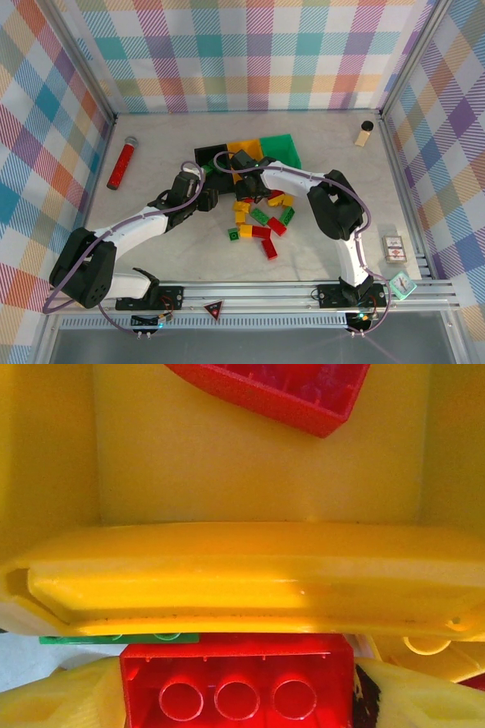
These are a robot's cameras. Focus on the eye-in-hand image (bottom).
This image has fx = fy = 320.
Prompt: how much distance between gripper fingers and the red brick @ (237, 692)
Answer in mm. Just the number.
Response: 6

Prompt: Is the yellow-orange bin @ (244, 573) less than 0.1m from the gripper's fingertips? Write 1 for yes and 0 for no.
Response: 1

